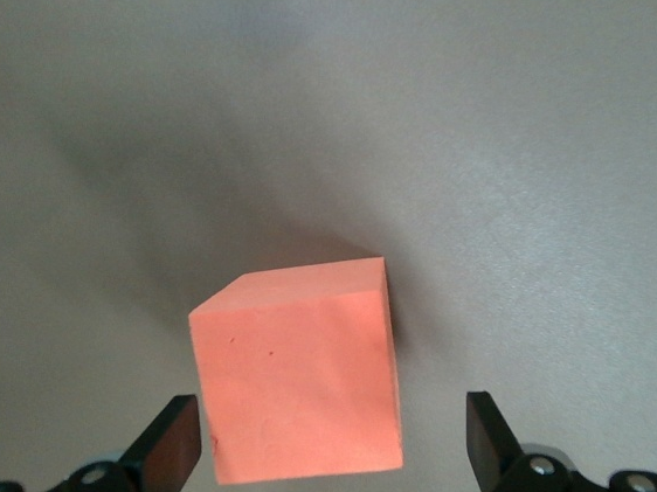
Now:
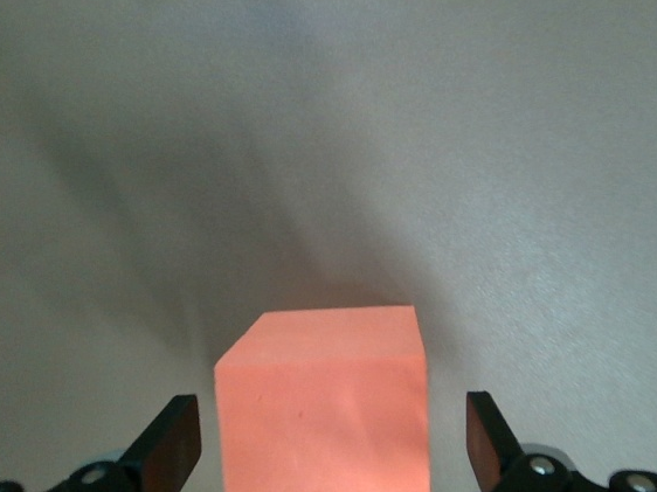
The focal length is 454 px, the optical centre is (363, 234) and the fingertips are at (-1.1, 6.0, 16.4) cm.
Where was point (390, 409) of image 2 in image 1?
[354, 347]
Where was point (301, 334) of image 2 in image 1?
[274, 287]
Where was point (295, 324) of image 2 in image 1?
[271, 280]
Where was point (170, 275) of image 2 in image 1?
[159, 251]
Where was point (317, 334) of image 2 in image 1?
[289, 286]
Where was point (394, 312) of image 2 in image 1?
[363, 263]
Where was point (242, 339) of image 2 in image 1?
[219, 293]
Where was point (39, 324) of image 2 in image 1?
[41, 305]
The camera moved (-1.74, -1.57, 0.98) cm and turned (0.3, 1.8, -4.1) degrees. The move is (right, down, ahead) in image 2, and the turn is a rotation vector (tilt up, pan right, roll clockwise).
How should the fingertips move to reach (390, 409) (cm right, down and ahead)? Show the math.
Same point in image 1: (354, 347)
Lens distortion: small
Corrected for the turn = (354, 347) rotated by (-0.3, -1.8, 4.1) degrees = (332, 348)
Disparity in y = 348 - 409 = -61 px
Pixels from centre = 348 - 234 = 114 px
Depth = (focal length * move down - pixels from centre * move ahead) / disparity = (454 * (-1.57) - 114 * 0.98) / (-61) = (-712.78 - 111.72) / (-61) = -824.5 / (-61) = 13.5 cm
Right of the camera = (x - centre x) * depth / focal length = (390 - 363) * 13.5 / 454 = 0.8 cm
Down from the camera = (y - centre y) * depth / focal length = (409 - 234) * 13.5 / 454 = 5.2 cm
From the fingertips = (right, down, depth) - fingertips = (0.8, 5.2, 13.5) - (-1.1, 6.0, 16.4) = (1.9, -0.8, -2.9) cm
Is that point where the fingertips would close? maybe
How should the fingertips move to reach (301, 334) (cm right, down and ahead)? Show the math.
Same point in image 1: (274, 287)
Lens distortion: small
Corrected for the turn = (274, 287) rotated by (-0.3, -1.8, 4.1) degrees = (255, 283)
Disparity in y = 283 - 334 = -51 px
Pixels from centre = 283 - 234 = 49 px
Depth = (focal length * move down - pixels from centre * move ahead) / disparity = (454 * (-1.57) - 49 * 0.98) / (-51) = (-712.78 - 48.02) / (-51) = -760.8 / (-51) = 14.9 cm
Right of the camera = (x - centre x) * depth / focal length = (301 - 363) * 14.9 / 454 = -2.0 cm
Down from the camera = (y - centre y) * depth / focal length = (334 - 234) * 14.9 / 454 = 3.3 cm
From the fingertips = (right, down, depth) - fingertips = (-2.0, 3.3, 14.9) - (-1.1, 6.0, 16.4) = (-0.9, -2.7, -1.5) cm
Is that point where the fingertips would close? no
